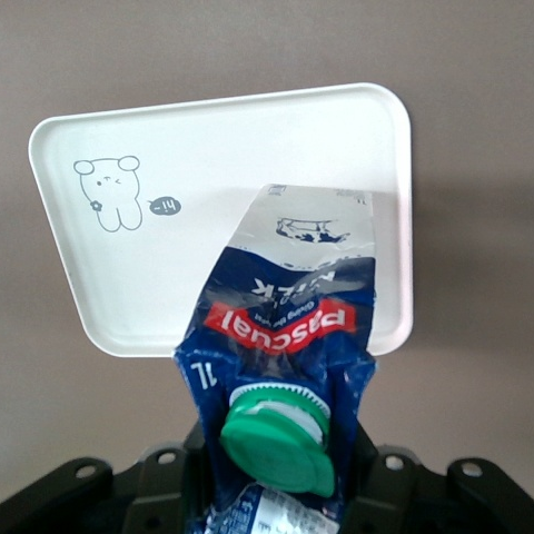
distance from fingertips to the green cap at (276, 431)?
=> roughly 4.9 cm
